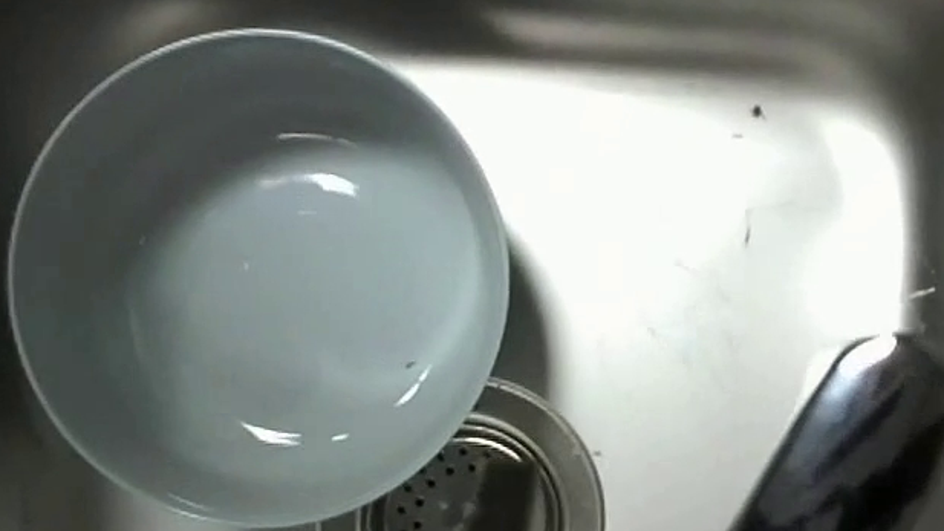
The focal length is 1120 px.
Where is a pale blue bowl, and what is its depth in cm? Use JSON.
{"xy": [262, 253], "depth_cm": 47.1}
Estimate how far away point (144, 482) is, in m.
0.413
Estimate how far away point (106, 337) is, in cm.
44.7
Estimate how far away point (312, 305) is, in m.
0.470
